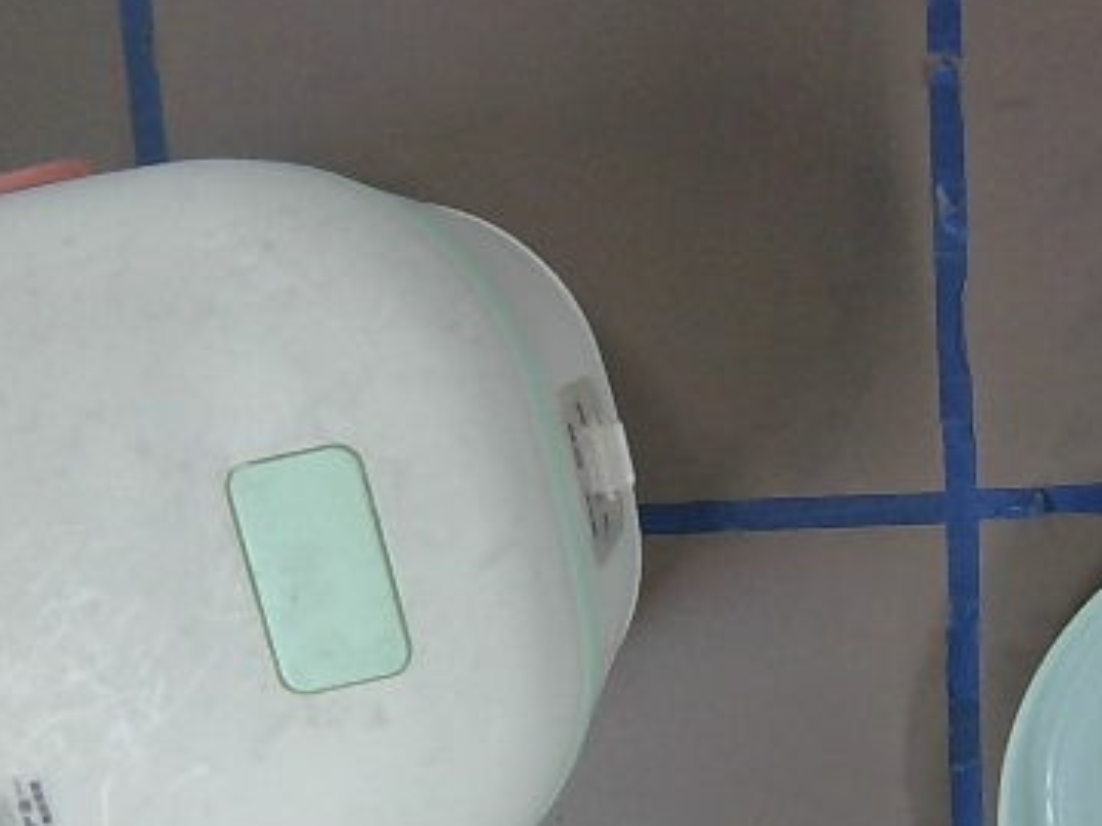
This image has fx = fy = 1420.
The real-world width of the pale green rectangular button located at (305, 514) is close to 1.0in.
